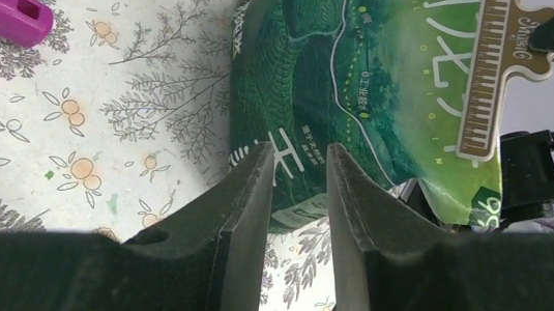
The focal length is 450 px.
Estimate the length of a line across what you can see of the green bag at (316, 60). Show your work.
True size ≈ 16.6 cm
Opposite edges: (232, 63), (470, 55)
Size in the image = √((470 - 232)² + (63 - 55)²) = 238 px
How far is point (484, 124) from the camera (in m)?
0.256
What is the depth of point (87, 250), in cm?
3.3
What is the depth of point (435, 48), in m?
0.270
